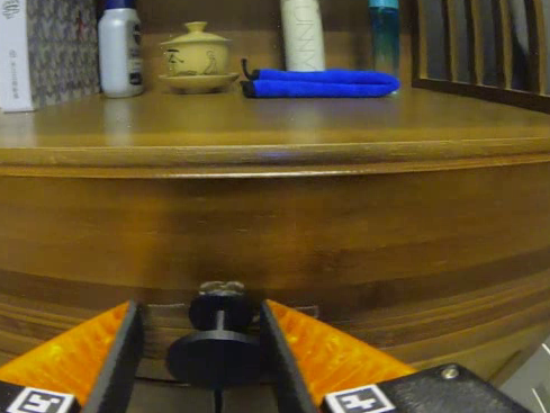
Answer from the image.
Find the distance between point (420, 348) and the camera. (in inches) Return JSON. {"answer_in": 7.3}
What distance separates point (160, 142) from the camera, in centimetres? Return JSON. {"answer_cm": 14.2}
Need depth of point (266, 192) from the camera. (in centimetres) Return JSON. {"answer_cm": 13.8}
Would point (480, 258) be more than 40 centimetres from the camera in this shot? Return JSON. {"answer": false}
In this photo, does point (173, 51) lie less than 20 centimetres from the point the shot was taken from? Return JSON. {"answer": false}
